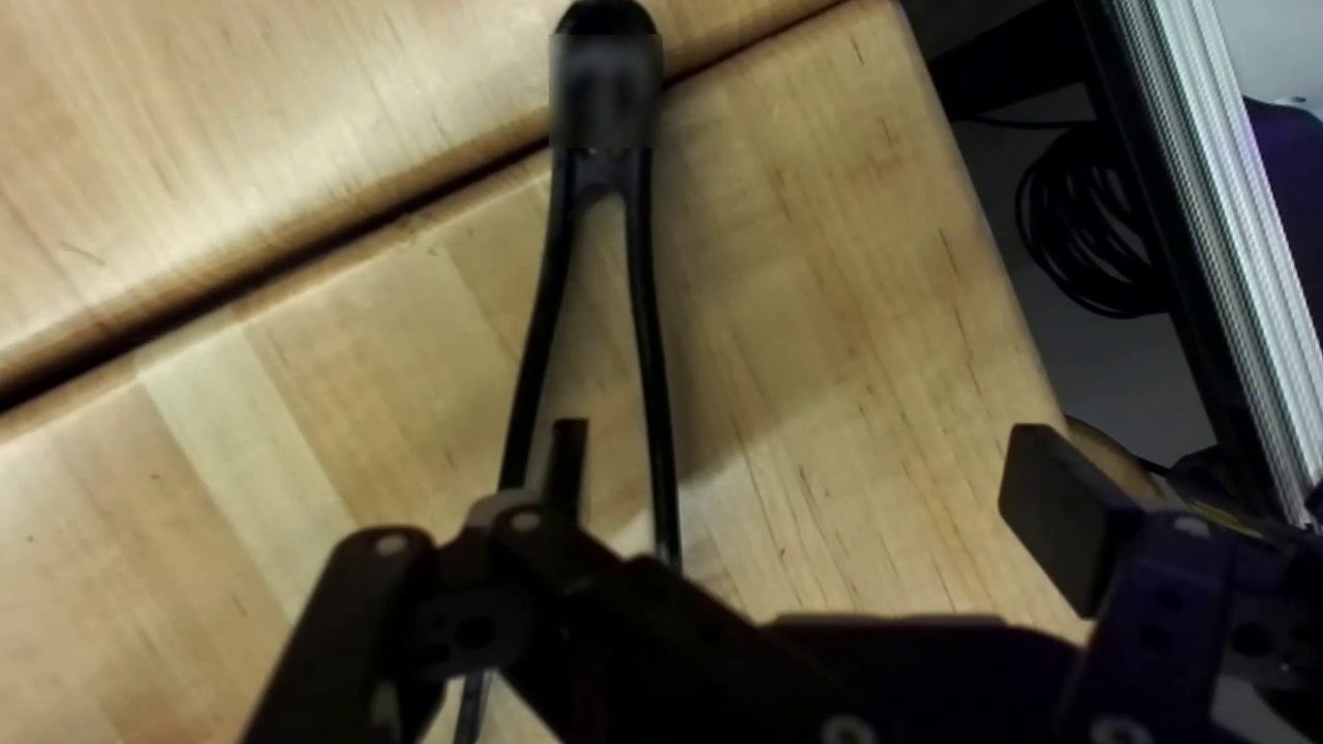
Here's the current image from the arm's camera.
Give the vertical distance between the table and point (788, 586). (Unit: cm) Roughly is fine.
0 cm.
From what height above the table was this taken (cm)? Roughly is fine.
19 cm.
